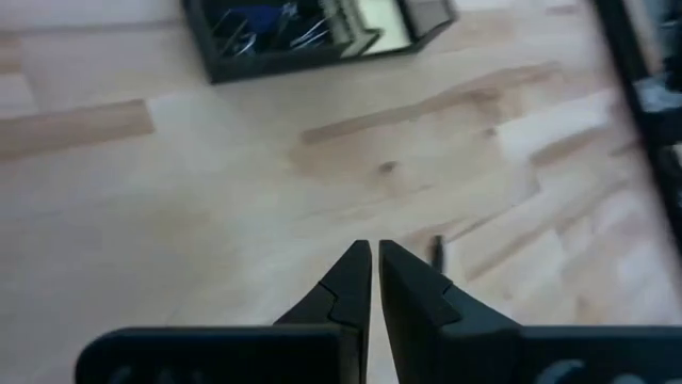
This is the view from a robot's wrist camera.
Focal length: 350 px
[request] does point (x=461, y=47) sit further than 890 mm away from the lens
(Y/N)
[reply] N.
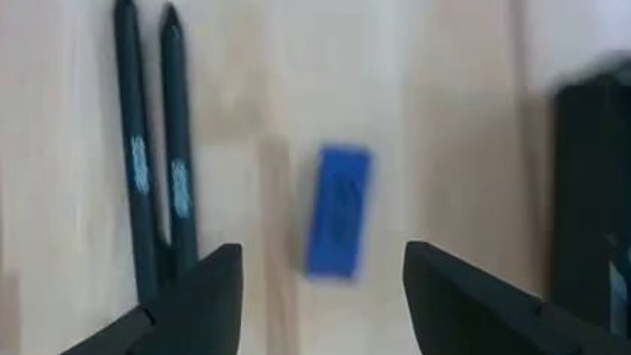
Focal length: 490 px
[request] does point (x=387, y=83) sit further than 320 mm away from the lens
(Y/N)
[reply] N.
